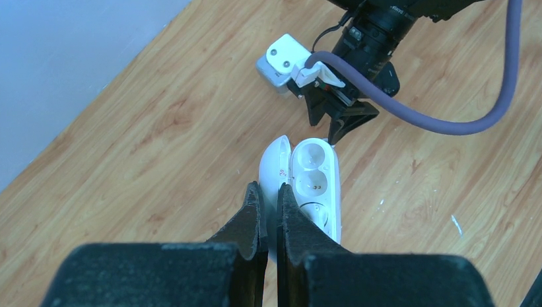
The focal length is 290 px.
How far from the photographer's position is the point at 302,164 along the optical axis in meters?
0.144

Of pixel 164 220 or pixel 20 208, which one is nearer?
pixel 164 220

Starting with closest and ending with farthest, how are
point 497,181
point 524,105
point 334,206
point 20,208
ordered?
point 334,206, point 497,181, point 524,105, point 20,208

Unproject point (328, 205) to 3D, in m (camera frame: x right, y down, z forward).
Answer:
(0.027, 0.025, 0.136)

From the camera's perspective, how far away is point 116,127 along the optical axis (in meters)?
0.492

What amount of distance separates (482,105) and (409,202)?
0.197 meters

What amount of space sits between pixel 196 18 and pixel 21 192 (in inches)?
16.71

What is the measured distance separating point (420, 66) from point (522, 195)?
24.3 cm

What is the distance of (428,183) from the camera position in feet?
1.357

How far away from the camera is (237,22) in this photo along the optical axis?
52.5 cm

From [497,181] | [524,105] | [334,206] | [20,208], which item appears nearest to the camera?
[334,206]

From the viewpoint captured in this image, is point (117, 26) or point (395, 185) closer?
point (395, 185)

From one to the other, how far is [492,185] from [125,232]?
1.807ft

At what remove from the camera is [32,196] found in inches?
18.59

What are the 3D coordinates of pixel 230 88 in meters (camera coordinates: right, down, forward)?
(-0.070, -0.110, 0.490)

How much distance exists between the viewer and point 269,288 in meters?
0.085

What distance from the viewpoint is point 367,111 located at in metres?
0.343

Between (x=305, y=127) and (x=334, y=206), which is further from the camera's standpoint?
(x=305, y=127)

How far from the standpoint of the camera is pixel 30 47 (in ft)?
1.271

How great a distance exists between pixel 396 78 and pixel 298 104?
15.7cm

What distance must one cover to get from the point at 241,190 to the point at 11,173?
38.6 cm

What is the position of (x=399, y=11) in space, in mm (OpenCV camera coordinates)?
(118, -131, 260)

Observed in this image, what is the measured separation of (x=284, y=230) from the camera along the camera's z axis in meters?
0.086
